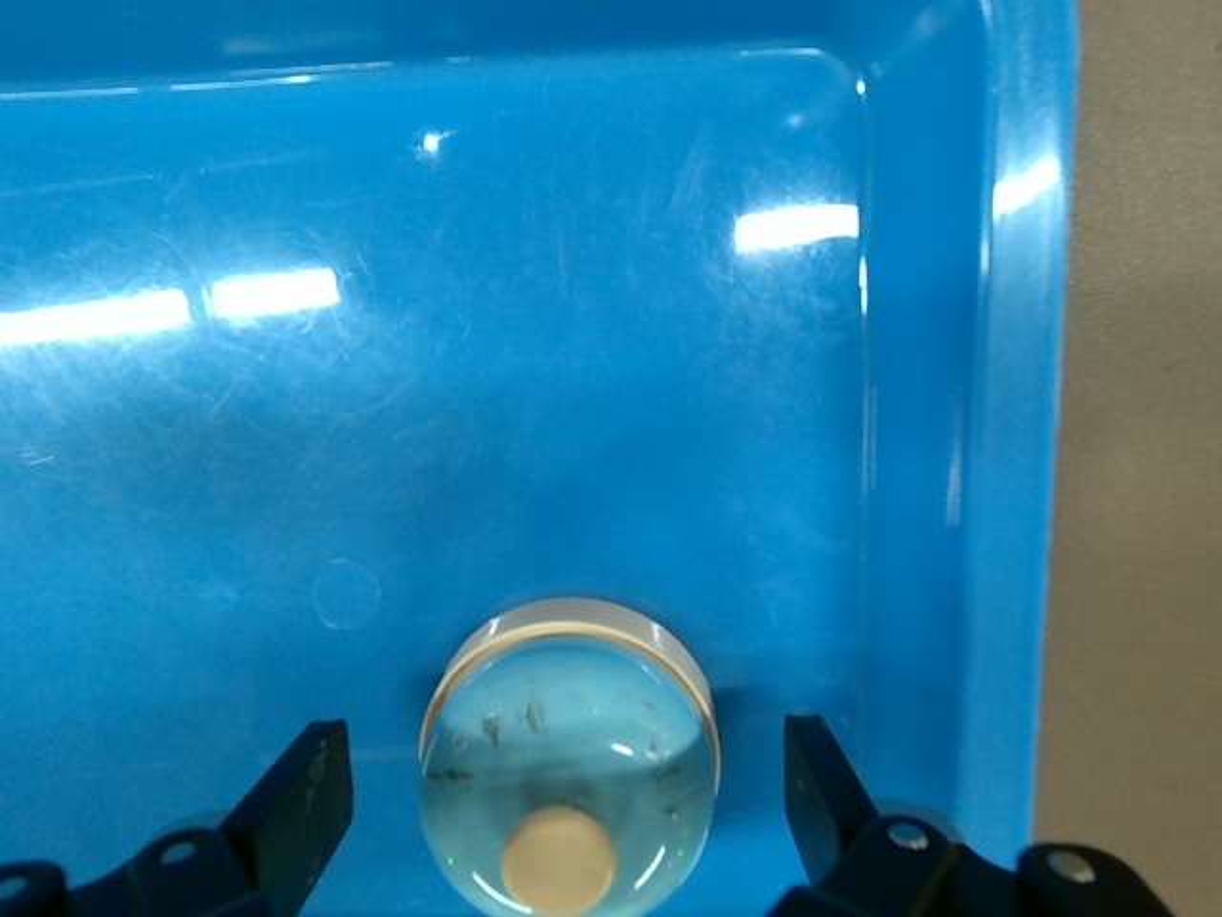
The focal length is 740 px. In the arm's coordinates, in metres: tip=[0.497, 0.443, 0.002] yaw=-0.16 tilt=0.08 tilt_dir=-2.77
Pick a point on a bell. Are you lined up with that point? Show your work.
Bell: at (571, 755)
Going straight down, the gripper lands at: (566, 730)
Error right in the image ≈ 0.005 m
Error up in the image ≈ 0.012 m (measured in the arm's xy plane; from this camera angle, the point appears below the landing spot)
Image right, in the arm's axes = (cos(yaw), sin(yaw)) = (cos(-0.16), sin(-0.16)) = (0.987, -0.159)
Image up, in the arm's axes = (-sin(yaw), cos(yaw)) = (0.159, 0.987)
Move = error right × image right + error up × image up = 0.005 × (0.987, -0.159) + 0.012 × (0.159, 0.987) = (0.007, 0.011) m
Target = tip + move = (0.497, 0.443) + (0.007, 0.011) = (0.504, 0.454) m
Distance to move = √(0.007² + 0.011²) = 0.013 m
Lined up (within 0.02 m)? 0.013 < 0.02, so yes
